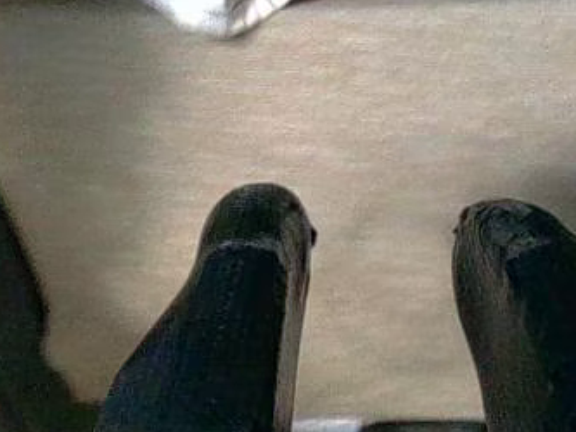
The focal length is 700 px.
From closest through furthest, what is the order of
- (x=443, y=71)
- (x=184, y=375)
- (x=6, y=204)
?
(x=184, y=375)
(x=443, y=71)
(x=6, y=204)

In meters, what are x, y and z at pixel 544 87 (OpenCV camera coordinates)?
(0.103, -0.052, 0.273)

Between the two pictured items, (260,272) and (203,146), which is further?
(203,146)

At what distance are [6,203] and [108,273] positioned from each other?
0.064 meters

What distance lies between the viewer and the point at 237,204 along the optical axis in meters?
0.086

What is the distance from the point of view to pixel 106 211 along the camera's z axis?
35.8 cm

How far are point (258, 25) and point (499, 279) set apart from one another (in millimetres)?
219

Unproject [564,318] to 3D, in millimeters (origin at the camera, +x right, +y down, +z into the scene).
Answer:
(26, 10, 66)

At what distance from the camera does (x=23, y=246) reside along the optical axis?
390 mm

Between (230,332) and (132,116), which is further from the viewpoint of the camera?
(132,116)

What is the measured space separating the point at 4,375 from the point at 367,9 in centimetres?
38.8

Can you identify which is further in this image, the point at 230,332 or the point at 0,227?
the point at 0,227

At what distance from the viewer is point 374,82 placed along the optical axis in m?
0.283

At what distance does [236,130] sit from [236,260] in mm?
240

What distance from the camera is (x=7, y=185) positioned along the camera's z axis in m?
0.362

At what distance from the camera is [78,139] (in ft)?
1.095

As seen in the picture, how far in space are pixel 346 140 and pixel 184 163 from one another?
0.078m

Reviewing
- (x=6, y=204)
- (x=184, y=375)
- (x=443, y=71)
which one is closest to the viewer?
(x=184, y=375)

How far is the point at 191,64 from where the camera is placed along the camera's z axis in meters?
0.296

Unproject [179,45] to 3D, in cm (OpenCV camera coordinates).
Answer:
(-4.6, -7.2, 29.2)

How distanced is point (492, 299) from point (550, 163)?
0.228 m

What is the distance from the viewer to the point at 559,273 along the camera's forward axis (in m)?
0.072

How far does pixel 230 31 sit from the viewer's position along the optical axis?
272 millimetres
